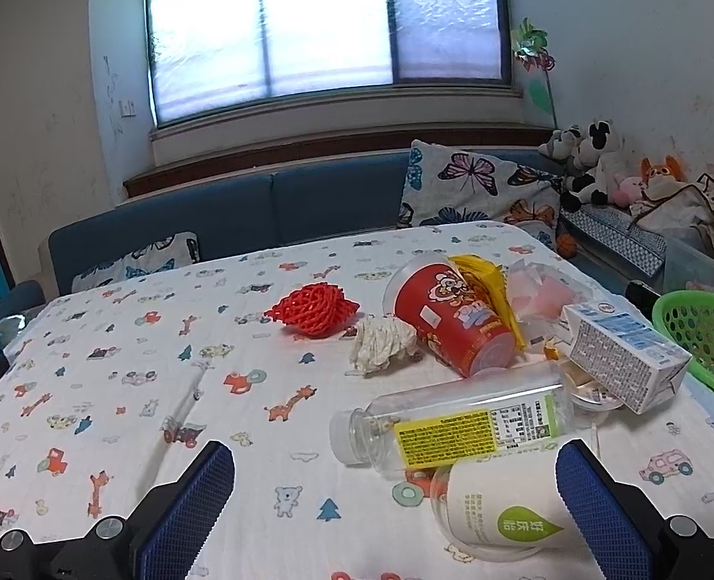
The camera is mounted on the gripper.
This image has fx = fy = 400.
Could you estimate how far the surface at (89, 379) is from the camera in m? 0.42 m
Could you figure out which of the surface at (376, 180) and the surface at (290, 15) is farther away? the surface at (290, 15)
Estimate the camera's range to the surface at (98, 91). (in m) 1.30 m
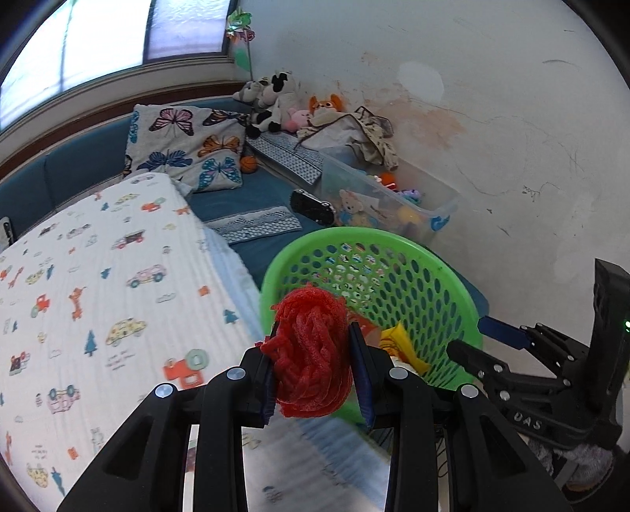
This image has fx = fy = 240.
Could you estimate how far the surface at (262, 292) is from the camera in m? 0.24 m
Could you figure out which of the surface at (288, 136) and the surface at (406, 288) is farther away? the surface at (288, 136)
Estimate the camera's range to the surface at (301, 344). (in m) 0.10 m
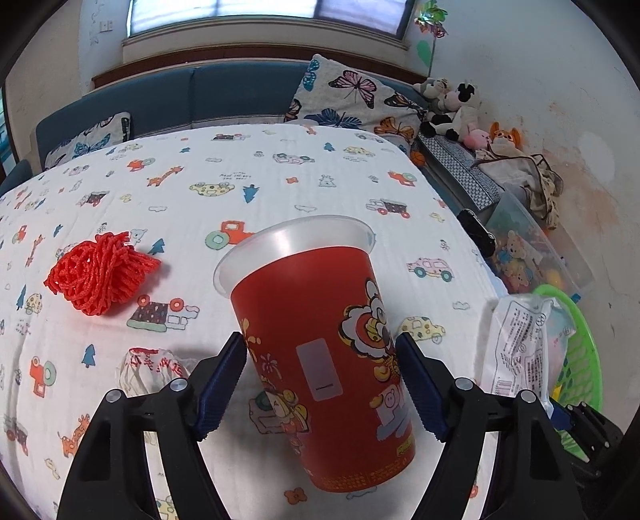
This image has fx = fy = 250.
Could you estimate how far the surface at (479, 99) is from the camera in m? 0.77 m
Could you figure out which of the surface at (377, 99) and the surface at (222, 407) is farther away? the surface at (377, 99)
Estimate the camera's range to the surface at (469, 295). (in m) 0.21 m
